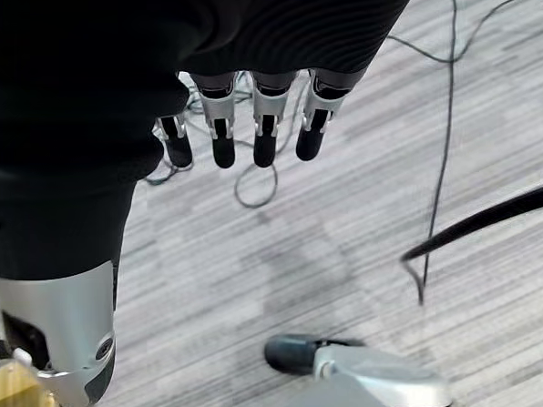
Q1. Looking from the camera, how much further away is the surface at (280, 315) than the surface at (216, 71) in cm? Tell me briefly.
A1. The range offset of the surface at (280, 315) beyond the surface at (216, 71) is 50.9 cm.

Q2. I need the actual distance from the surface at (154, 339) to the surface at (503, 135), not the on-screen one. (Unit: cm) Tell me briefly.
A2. Taking depth into account, the surface at (154, 339) and the surface at (503, 135) are 91.7 cm apart.

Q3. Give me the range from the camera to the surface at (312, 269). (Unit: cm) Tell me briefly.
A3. The surface at (312, 269) lies at roughly 63.7 cm from the camera.

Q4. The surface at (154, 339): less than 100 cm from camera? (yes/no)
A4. yes

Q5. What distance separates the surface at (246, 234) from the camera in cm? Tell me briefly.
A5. The surface at (246, 234) sits 69.6 cm from the camera.

